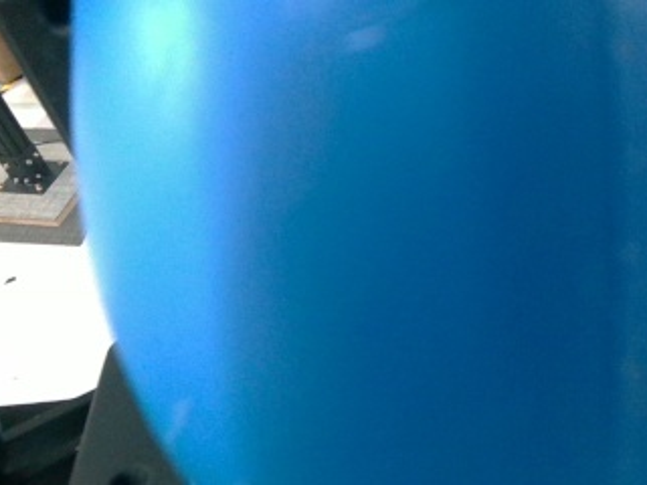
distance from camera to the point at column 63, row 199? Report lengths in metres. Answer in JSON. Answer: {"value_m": 1.467}
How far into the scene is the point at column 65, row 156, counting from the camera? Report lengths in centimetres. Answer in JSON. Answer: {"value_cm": 163.3}
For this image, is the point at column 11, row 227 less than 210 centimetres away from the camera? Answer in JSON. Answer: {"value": true}
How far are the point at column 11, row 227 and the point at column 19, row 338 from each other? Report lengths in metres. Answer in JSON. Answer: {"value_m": 0.463}
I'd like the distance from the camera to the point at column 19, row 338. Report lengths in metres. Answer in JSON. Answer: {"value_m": 1.129}
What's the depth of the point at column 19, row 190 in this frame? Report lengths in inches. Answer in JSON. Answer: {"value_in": 59.4}
